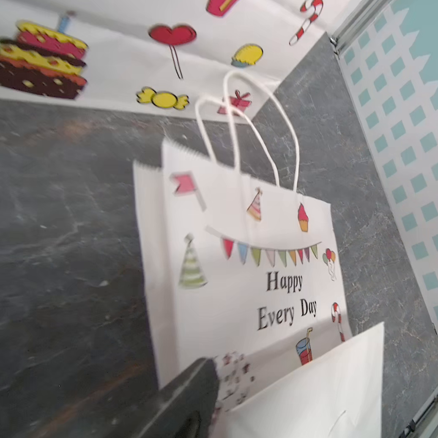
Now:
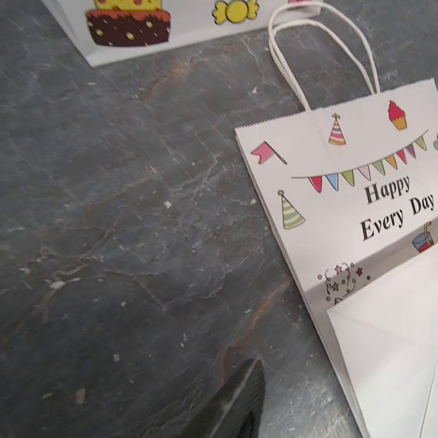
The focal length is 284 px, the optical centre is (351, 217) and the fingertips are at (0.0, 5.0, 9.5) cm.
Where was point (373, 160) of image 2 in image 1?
[279, 248]
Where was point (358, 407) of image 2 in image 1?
out of view
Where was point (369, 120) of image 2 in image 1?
[283, 210]
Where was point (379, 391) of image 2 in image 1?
out of view
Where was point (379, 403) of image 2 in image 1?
out of view
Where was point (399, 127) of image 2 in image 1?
[303, 229]
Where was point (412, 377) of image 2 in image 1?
out of view
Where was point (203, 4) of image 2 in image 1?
[128, 84]
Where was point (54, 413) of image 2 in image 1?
out of view
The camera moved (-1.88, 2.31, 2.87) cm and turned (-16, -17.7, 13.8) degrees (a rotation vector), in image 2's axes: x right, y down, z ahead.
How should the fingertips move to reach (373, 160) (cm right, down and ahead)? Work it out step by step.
Match in image 1: (279, 248)
Lens distortion: small, but non-square pixels can throw off triangulation
Depth ≈ 25.9 cm
Right of the camera ≈ 2.0 cm
Down from the camera ≈ -4.8 cm
From the fingertips = (right, down, depth) - fingertips = (2.0, -4.8, 25.9) - (0.0, 5.0, 9.5) = (2.0, -9.8, 16.4) cm
Between the fingers? no
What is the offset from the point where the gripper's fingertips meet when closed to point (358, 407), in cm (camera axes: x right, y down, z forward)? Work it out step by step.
Match in image 1: out of view, so can't triangulate
Depth ≈ 18.1 cm
Right of the camera ≈ 0.4 cm
Down from the camera ≈ 11.4 cm
From the fingertips = (right, down, depth) - fingertips = (0.4, 11.4, 18.1) - (0.0, 5.0, 9.5) = (0.4, 6.4, 8.6) cm
Between the fingers? no
